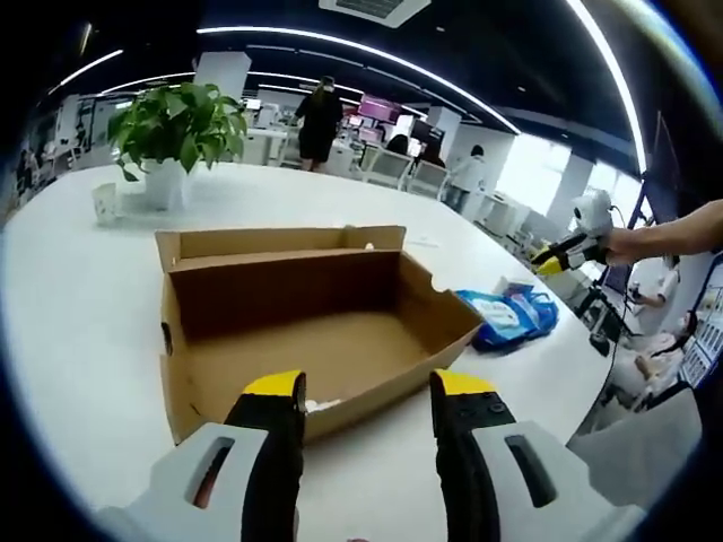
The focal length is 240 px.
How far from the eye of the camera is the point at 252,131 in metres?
2.433

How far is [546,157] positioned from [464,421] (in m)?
5.931

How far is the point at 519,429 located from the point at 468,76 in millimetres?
5307

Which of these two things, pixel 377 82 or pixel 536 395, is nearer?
pixel 536 395

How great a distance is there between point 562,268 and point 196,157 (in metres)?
0.688

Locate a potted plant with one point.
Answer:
(181, 124)

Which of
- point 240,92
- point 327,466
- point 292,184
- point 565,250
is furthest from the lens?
point 240,92

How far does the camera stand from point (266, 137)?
98.88 inches

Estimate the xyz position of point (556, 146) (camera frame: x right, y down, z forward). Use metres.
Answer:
(4.092, -2.688, 3.528)

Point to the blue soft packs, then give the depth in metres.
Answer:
[510,315], 0.376 metres

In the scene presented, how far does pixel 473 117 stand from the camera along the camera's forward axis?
5145 millimetres

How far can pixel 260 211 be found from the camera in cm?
51.6

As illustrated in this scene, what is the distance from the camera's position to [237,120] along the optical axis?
0.433 metres

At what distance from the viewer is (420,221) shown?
0.805 metres

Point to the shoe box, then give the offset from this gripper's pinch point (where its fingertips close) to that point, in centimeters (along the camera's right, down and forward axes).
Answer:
(305, 323), offset (-7.7, 1.8, 15.7)

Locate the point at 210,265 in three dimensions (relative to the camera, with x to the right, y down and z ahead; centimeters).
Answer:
(-14.6, -0.2, 18.3)

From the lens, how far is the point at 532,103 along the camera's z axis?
2956mm

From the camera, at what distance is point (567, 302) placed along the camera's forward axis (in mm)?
2019

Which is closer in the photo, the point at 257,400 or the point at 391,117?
the point at 257,400

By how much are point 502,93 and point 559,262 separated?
5.219 m
